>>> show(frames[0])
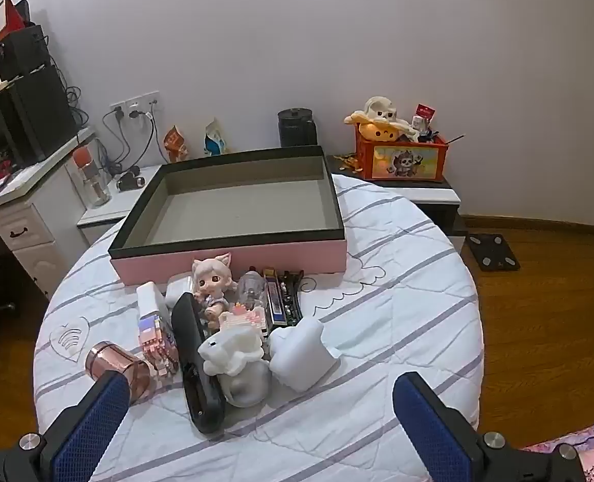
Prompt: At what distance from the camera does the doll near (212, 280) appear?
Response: 318 millimetres

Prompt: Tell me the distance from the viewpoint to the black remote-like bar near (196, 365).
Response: 244 millimetres

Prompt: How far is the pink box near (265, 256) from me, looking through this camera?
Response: 344 millimetres

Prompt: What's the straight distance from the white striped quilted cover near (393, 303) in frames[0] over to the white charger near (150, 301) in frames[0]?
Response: 255 millimetres

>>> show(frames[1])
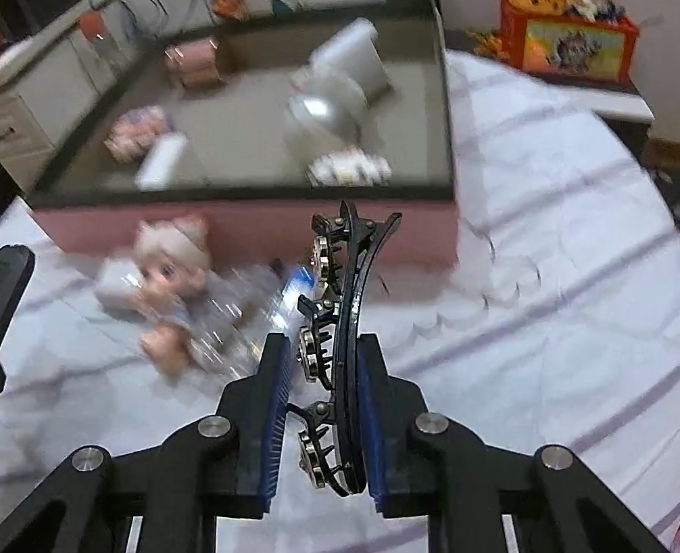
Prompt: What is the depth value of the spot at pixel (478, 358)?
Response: 183 millimetres

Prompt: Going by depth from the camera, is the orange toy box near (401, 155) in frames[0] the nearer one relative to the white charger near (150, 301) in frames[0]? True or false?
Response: false

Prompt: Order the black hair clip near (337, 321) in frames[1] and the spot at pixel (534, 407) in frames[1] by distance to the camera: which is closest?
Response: the black hair clip near (337, 321) in frames[1]

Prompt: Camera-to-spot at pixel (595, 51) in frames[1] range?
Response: 723 millimetres

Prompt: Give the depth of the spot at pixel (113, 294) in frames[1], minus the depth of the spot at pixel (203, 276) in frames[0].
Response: -98 millimetres

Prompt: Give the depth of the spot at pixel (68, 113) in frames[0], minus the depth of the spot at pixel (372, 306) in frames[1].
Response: 809 millimetres

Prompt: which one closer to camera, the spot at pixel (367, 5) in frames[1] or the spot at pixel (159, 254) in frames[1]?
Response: the spot at pixel (159, 254) in frames[1]

